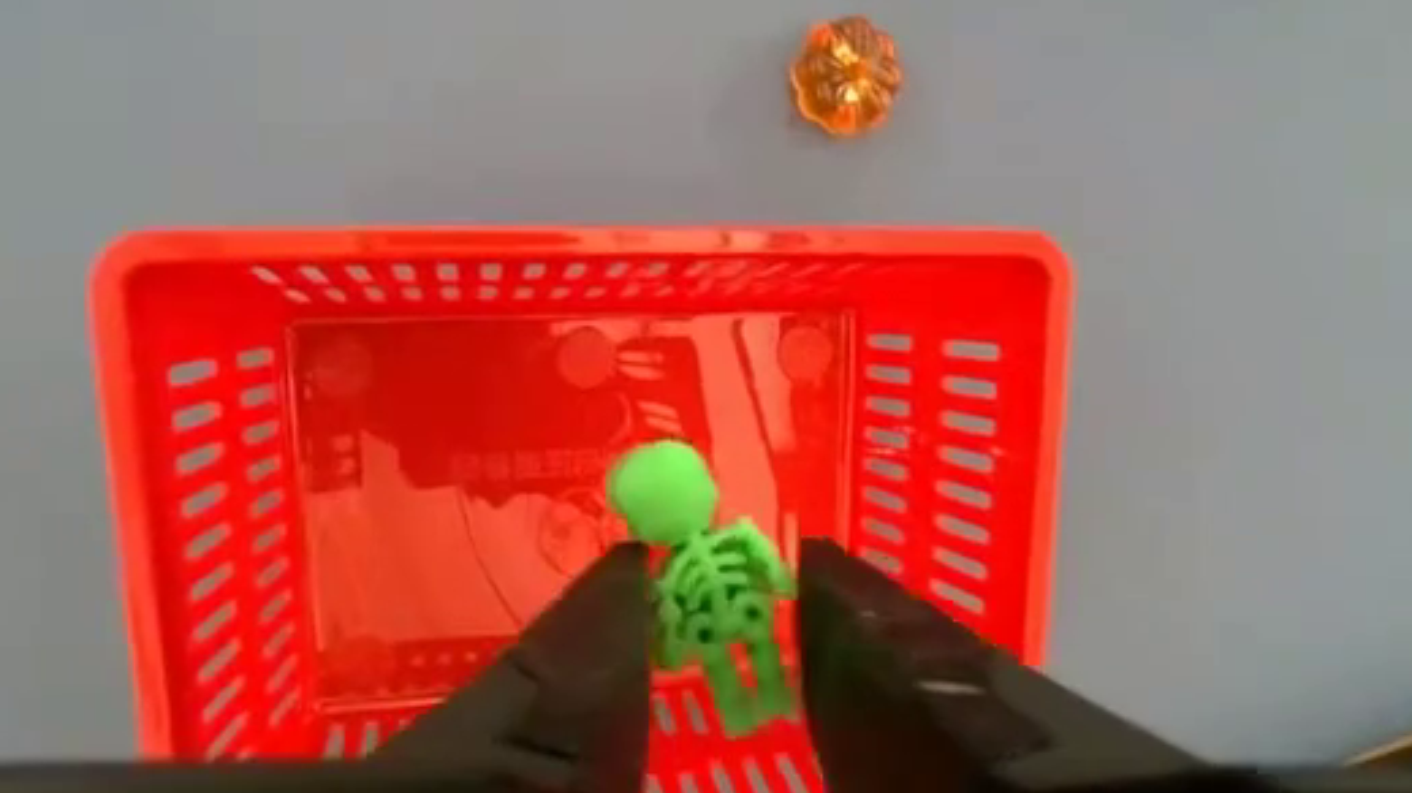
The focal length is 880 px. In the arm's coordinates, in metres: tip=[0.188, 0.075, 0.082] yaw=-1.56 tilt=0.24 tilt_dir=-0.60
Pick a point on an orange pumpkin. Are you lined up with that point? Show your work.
Orange pumpkin: at (848, 71)
Going straight down, the gripper lands at: (731, 584)
Offset right in the picture ≈ 0.044 m
Offset up in the picture ≈ 0.083 m
Picture right, in the arm's axes = (cos(yaw), sin(yaw)) = (cos(-1.56), sin(-1.56)) = (0.011, -1.000)
Picture up, in the arm's axes = (-sin(yaw), cos(yaw)) = (1.000, 0.011)
Move = offset right · picture right + offset up · picture up = 0.044 · (0.011, -1.000) + 0.083 · (1.000, 0.011) = (0.083, -0.043) m
Target = tip + move = (0.188, 0.075) + (0.083, -0.043) = (0.271, 0.032) m
Distance to move = √(0.083² + (-0.043)²) = 0.093 m
Lined up (within 0.02 m)? 0.093 ≥ 0.02, so no
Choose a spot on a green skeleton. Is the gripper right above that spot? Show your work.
Green skeleton: at (704, 571)
Going straight down, the gripper lands at: (731, 584)
Offset right in the picture ≈ -0.005 m
Offset up in the picture ≈ 0.003 m
Picture right, in the arm's axes = (cos(yaw), sin(yaw)) = (cos(-1.56), sin(-1.56)) = (0.011, -1.000)
Picture up, in the arm's axes = (-sin(yaw), cos(yaw)) = (1.000, 0.011)
Move = offset right · picture right + offset up · picture up = -0.005 · (0.011, -1.000) + 0.003 · (1.000, 0.011) = (0.003, 0.005) m
Target = tip + move = (0.188, 0.075) + (0.003, 0.005) = (0.191, 0.080) m
Distance to move = √(0.003² + 0.005²) = 0.006 m
Lined up (within 0.02 m)? 0.006 < 0.02, so yes
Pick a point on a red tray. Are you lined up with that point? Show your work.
Red tray: at (188, 492)
Going straight down, the gripper lands at: (731, 584)
Offset right in the picture ≈ -0.078 m
Offset up in the picture ≈ 0.004 m
Picture right, in the arm's axes = (cos(yaw), sin(yaw)) = (cos(-1.56), sin(-1.56)) = (0.011, -1.000)
Picture up, in the arm's axes = (-sin(yaw), cos(yaw)) = (1.000, 0.011)
Move = offset right · picture right + offset up · picture up = -0.078 · (0.011, -1.000) + 0.004 · (1.000, 0.011) = (0.003, 0.078) m
Target = tip + move = (0.188, 0.075) + (0.003, 0.078) = (0.191, 0.153) m
Distance to move = √(0.003² + 0.078²) = 0.078 m
Lined up (within 0.02 m)? 0.078 ≥ 0.02, so no
